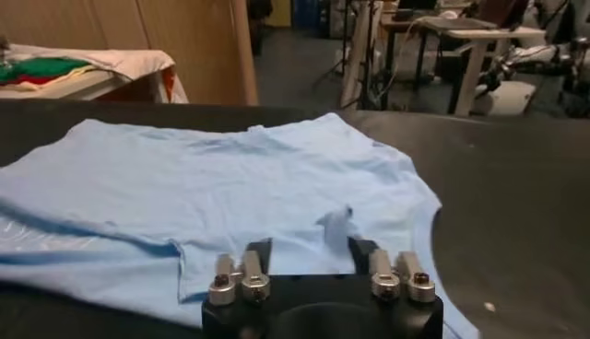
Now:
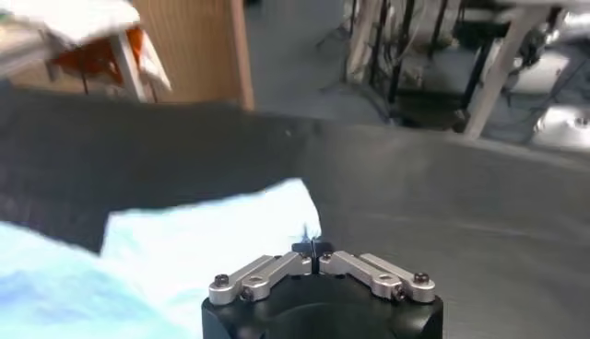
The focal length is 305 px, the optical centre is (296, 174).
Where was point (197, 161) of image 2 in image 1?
[228, 111]
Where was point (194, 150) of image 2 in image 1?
[225, 106]
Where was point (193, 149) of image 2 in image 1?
[224, 106]
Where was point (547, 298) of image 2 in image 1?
[432, 155]
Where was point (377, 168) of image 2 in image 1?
[346, 110]
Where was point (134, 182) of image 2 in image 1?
[190, 122]
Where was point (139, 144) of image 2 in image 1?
[186, 104]
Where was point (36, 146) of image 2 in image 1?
[114, 108]
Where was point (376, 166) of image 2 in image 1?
[346, 109]
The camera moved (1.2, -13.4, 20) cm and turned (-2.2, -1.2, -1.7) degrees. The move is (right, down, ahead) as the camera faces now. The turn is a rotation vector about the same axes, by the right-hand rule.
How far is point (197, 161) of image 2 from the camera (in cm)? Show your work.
Same point in image 1: (228, 111)
Lens distortion: small
Corrected for the turn = (228, 111) rotated by (2.2, 1.2, 1.7) degrees = (236, 97)
Disparity in y = 97 - 161 = -64 px
Pixels from centre = 97 - 174 = -77 px
Depth = (focal length · move down - pixels from centre · move ahead) / disparity = (305 · (-13.4) - (-77) · 20) / (-64) = (-4087 - (-1540)) / (-64) = -2547 / (-64) = 39.8 cm
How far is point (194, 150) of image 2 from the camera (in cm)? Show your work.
Same point in image 1: (225, 106)
Lens distortion: small
Corrected for the turn = (225, 106) rotated by (2.2, 1.2, 1.7) degrees = (233, 92)
Disparity in y = 92 - 150 = -58 px
Pixels from centre = 92 - 174 = -82 px
Depth = (focal length · move down - pixels from centre · move ahead) / disparity = (305 · (-13.4) - (-82) · 20) / (-58) = (-4087 - (-1640)) / (-58) = -2447 / (-58) = 42.2 cm
